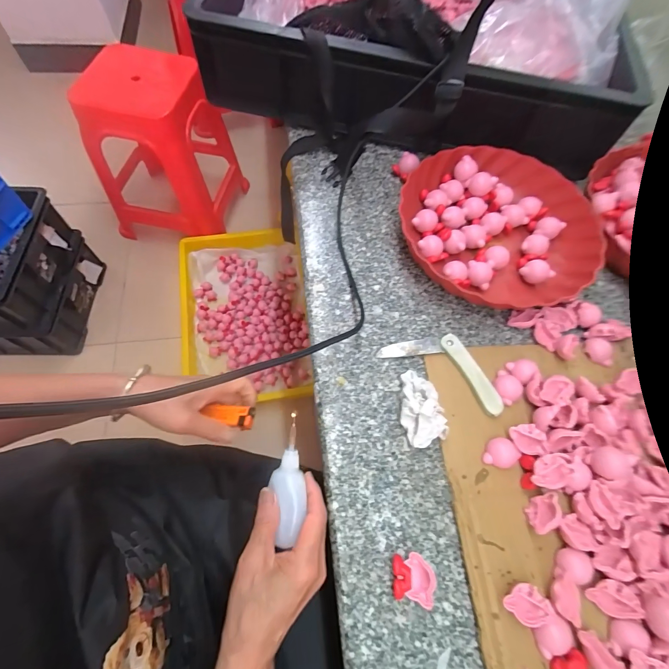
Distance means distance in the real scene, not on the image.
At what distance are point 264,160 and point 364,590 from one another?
1.78 metres

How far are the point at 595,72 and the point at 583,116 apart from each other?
101mm

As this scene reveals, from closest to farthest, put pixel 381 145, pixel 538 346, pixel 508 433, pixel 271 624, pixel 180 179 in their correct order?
pixel 271 624
pixel 508 433
pixel 538 346
pixel 381 145
pixel 180 179

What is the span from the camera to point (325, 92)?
48.7 cm

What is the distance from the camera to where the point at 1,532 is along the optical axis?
0.587 ft

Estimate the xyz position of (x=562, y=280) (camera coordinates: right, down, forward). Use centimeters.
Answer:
(27.8, -6.6, 43.1)

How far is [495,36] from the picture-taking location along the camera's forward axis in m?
0.47

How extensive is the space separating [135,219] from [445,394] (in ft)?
4.19

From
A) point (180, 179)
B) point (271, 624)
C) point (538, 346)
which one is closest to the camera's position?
point (271, 624)

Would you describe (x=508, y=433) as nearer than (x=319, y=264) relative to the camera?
Yes

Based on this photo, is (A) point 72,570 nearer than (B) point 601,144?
Yes

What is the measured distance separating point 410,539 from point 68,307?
1199 mm

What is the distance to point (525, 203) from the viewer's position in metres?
0.47

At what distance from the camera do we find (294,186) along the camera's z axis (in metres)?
0.50

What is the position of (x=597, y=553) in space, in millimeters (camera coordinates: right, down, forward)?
(230, 192, 310)

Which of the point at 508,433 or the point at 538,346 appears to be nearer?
the point at 508,433

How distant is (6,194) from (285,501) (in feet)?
3.44

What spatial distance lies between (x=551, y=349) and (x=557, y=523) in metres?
0.18

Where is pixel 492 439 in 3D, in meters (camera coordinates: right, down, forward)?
(0.157, 0.105, 0.352)

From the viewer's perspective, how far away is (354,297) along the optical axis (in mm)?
425

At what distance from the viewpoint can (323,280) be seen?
43.4cm

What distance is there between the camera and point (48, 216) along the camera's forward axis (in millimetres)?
1012

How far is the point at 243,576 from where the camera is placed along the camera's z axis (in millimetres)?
280
